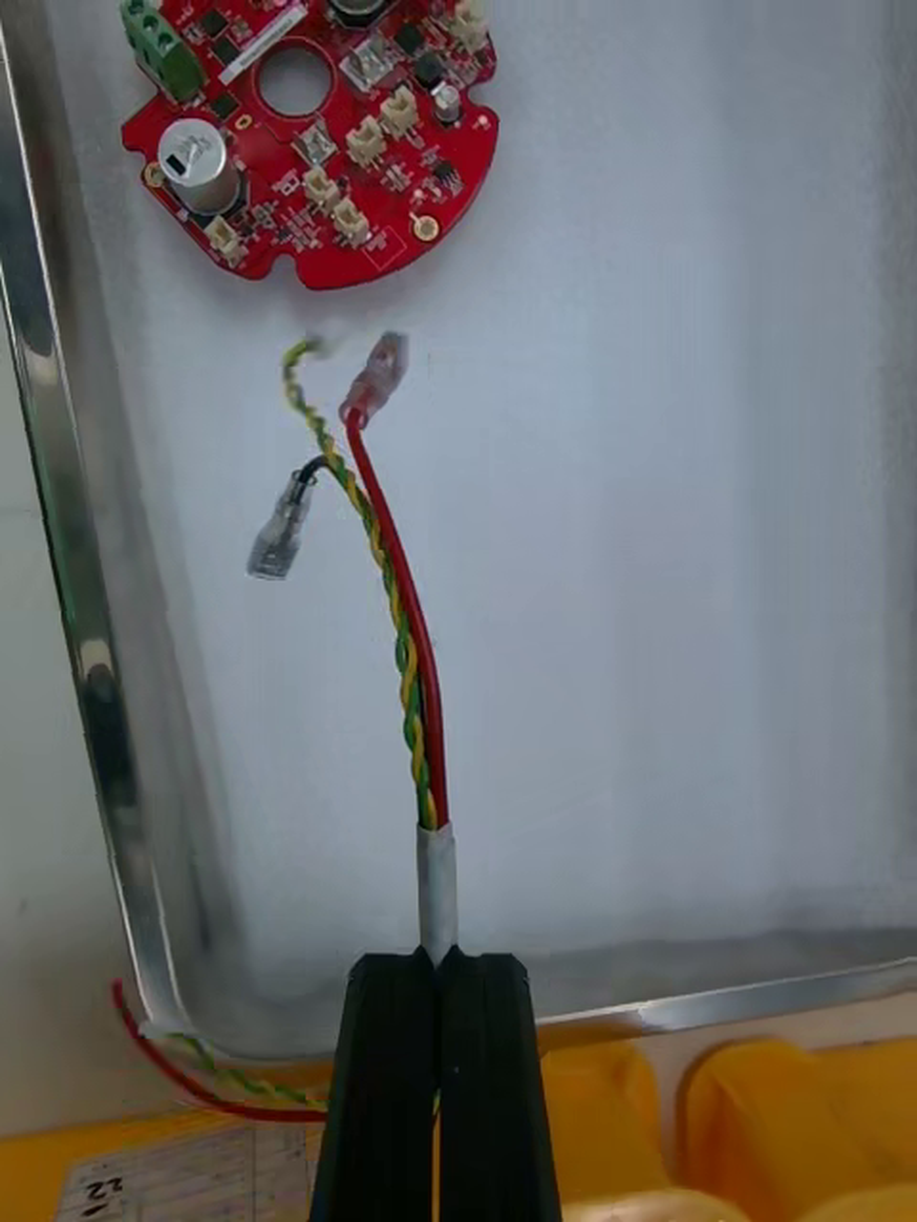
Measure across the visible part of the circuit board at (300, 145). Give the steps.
True size ≈ 9.4 cm
Opposite edges: (125, 145), (495, 145)
Size in the image = 495 - 125 = 370 px
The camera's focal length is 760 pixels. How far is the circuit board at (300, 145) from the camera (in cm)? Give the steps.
Distance from the camera = focal length × true size / size in the image = 760 × 9.4 / 370 = 19.3 cm
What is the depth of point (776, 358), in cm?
21.9
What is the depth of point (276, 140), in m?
0.189
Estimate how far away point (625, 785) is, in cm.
23.8
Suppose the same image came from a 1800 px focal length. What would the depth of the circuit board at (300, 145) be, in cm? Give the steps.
Distance from the camera = focal length × true size / size in the image = 1800 × 9.4 / 370 = 45.7 cm
